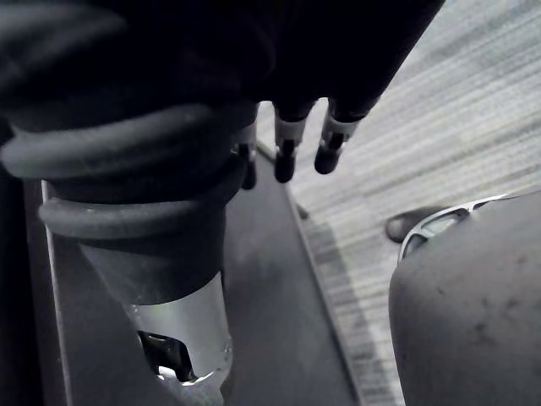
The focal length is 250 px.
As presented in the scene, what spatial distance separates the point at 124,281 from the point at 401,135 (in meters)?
0.629

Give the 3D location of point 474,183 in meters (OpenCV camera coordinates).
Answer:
(0.400, -0.059, 0.493)

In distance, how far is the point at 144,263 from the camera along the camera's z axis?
0.216 feet

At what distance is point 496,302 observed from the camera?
4.11 inches

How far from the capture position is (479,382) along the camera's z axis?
0.335 feet

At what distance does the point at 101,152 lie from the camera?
0.049 metres

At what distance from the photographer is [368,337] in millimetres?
561

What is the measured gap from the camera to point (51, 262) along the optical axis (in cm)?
11.1

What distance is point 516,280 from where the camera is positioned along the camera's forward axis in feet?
0.355

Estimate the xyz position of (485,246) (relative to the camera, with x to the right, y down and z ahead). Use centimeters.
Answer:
(11.7, 1.7, 13.7)

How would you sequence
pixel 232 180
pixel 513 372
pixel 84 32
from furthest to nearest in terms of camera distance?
pixel 513 372 → pixel 232 180 → pixel 84 32

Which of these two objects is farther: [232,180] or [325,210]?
[325,210]

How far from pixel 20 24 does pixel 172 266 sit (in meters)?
0.056

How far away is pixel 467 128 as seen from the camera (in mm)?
507

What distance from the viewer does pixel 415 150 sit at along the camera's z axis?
0.549m

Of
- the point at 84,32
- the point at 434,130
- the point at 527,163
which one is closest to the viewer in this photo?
the point at 84,32

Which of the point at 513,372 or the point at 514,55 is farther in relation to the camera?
the point at 514,55

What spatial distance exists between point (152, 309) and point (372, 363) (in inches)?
24.31

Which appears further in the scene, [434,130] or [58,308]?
[434,130]

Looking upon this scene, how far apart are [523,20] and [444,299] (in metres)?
0.678

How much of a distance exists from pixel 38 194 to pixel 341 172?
0.590m

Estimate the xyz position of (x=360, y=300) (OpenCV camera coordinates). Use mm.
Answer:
(211, 194, 574)

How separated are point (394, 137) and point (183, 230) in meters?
0.619
